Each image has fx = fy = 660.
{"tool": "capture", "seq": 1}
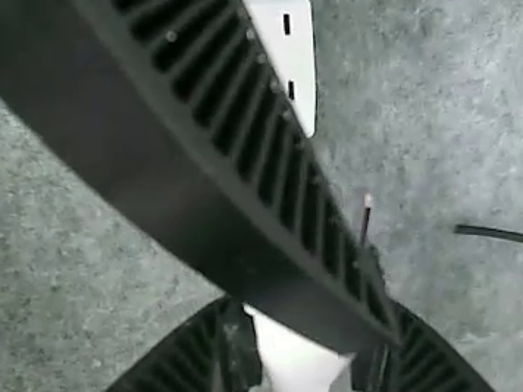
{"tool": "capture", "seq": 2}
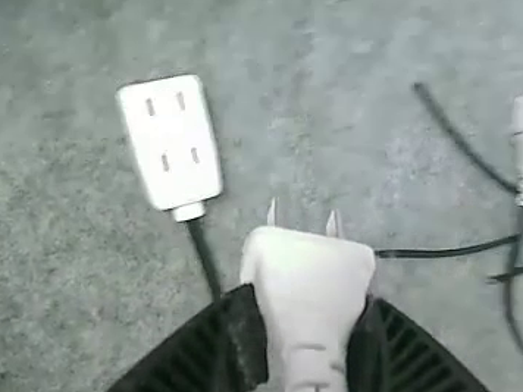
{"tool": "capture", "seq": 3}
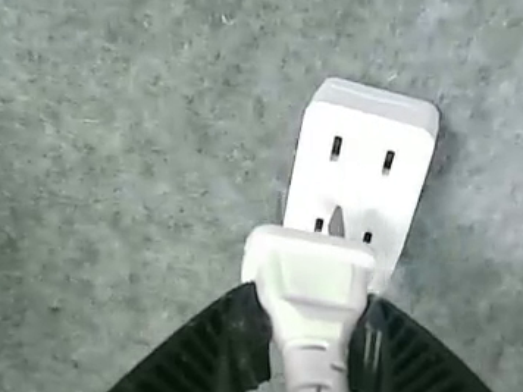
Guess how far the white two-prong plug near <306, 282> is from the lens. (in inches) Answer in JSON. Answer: {"value_in": 4.9}
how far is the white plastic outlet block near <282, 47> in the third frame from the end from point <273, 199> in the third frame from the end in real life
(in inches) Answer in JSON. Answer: {"value_in": 5.6}
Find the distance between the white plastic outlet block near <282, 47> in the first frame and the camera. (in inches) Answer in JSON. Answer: {"value_in": 8.7}
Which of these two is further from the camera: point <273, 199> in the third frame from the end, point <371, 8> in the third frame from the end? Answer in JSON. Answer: {"value": "point <371, 8> in the third frame from the end"}
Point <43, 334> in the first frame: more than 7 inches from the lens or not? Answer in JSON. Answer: {"value": true}
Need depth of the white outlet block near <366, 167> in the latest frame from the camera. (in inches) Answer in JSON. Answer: {"value_in": 5.8}
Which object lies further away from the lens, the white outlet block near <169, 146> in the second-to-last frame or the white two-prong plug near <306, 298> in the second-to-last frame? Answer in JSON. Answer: {"value": "white outlet block"}
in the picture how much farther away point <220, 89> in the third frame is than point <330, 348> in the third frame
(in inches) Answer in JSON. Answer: {"value_in": 2.0}
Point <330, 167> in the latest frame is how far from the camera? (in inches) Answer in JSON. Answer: {"value_in": 6.0}
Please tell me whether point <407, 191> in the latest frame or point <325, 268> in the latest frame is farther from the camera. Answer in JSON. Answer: {"value": "point <407, 191> in the latest frame"}
